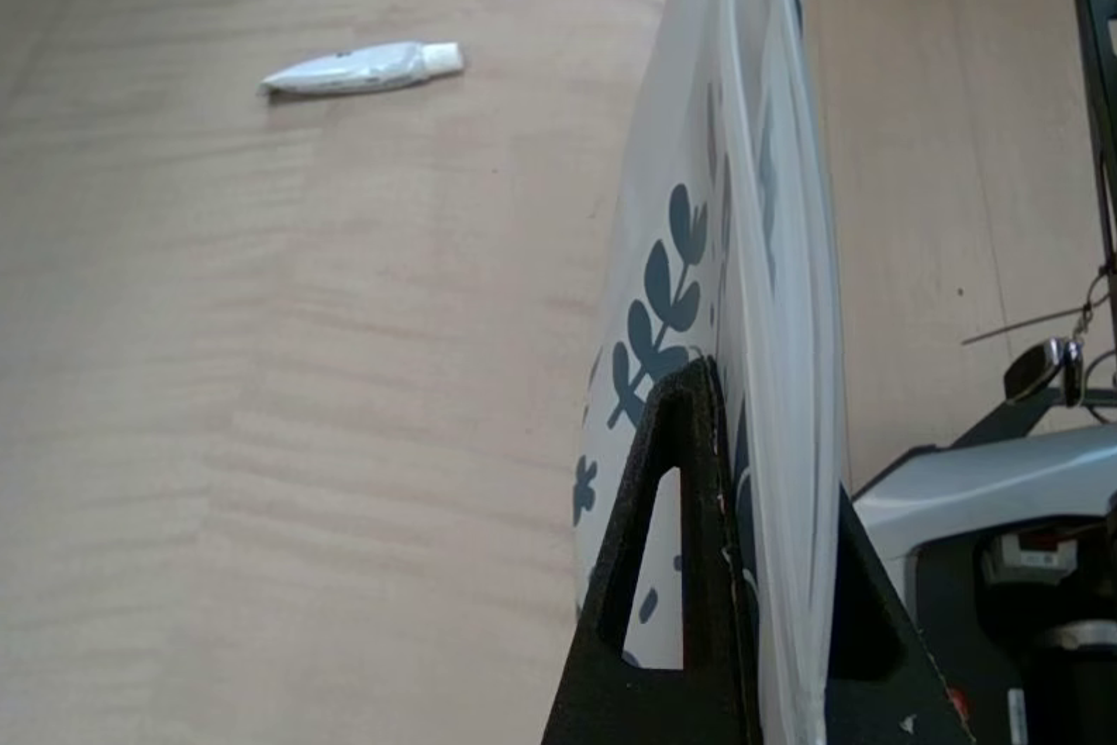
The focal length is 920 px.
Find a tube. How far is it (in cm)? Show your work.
Pixel: (364, 68)
Endpoints: (261, 88), (462, 54)
Apparent size = sqrt((462 - 261)**2 + (88 - 54)**2) = 204 px
Physical size ~ 7.6 cm
Depth = focal length * physical size / apparent size = 920 * 7.6 / 204 = 34.3 cm
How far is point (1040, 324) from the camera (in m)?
1.13
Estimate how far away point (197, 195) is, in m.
0.32
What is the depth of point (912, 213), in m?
1.21
